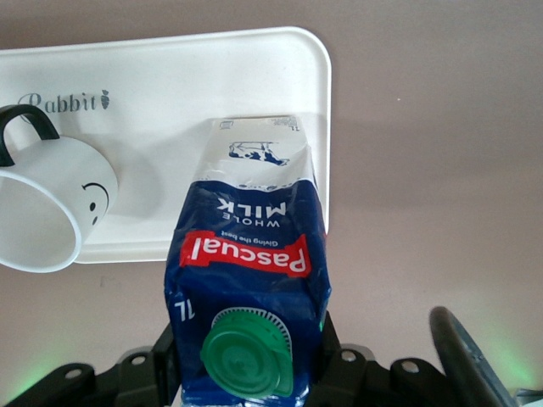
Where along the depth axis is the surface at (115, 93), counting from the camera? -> 28.3 centimeters
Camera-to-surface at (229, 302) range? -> 11.9 centimeters
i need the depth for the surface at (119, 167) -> 32.0 centimeters
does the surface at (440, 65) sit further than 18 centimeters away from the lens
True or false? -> true
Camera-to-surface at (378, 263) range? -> 38.3 centimeters
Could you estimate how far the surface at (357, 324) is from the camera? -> 44.2 centimeters
